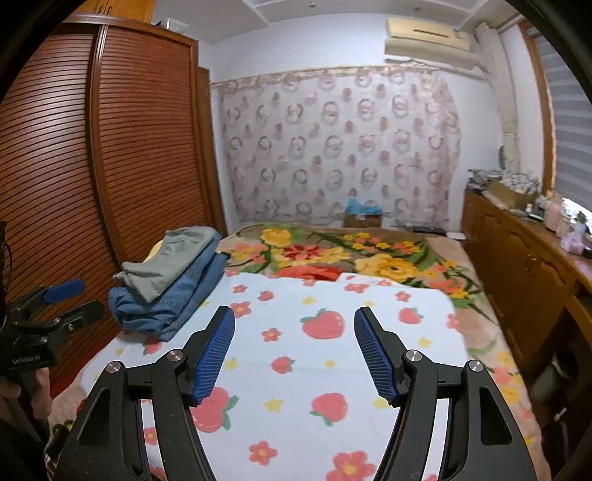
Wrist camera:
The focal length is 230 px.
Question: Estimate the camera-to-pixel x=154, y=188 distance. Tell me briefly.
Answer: Pixel x=154, y=188 sits about 36 inches away.

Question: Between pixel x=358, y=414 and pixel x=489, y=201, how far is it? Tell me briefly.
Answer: Looks like 72 inches.

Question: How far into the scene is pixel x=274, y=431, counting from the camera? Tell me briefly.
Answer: The camera is 11 inches from pixel x=274, y=431.

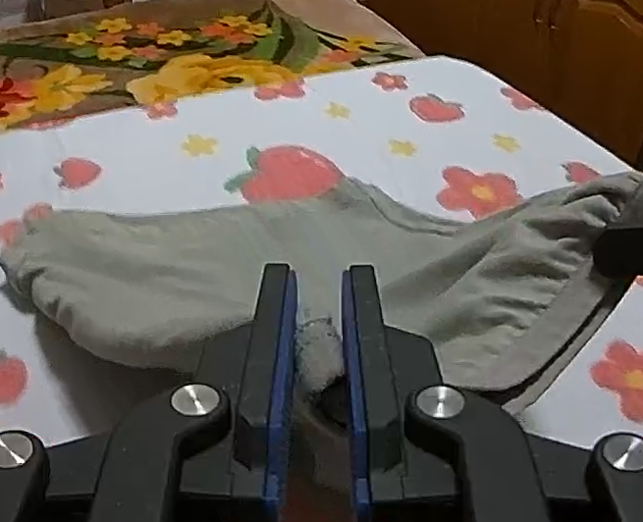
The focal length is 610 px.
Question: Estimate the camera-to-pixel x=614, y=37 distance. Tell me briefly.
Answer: Pixel x=614, y=37 sits about 51 inches away.

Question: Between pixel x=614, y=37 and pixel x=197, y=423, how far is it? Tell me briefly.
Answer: Looks like 60 inches.

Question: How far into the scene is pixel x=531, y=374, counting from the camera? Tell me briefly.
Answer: The camera is 7 inches from pixel x=531, y=374.

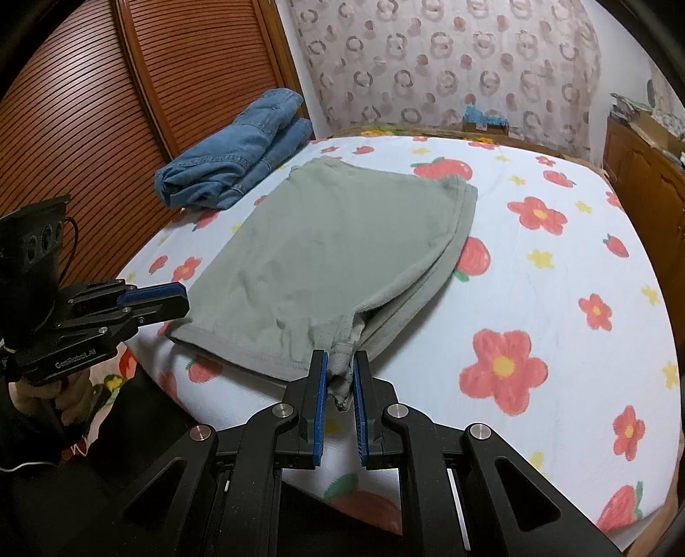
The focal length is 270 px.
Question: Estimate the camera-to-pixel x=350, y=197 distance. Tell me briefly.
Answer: Pixel x=350, y=197 sits about 11 inches away.

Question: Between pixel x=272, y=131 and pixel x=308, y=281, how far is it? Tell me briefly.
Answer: Looks like 13 inches.

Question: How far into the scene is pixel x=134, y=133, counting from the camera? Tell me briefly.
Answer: The camera is 25 inches from pixel x=134, y=133.

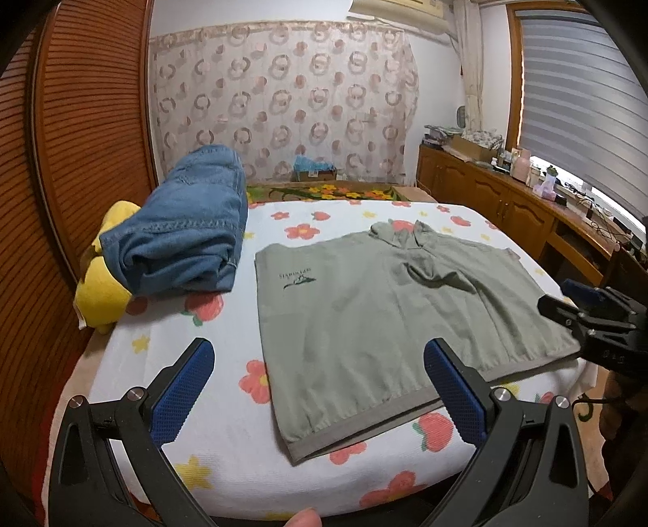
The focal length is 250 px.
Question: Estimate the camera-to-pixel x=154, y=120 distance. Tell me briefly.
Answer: Pixel x=154, y=120 sits about 56 inches away.

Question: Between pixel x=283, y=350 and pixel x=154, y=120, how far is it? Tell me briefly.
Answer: Looks like 87 inches.

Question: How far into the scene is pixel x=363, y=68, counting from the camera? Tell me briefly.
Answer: The camera is 59 inches from pixel x=363, y=68.

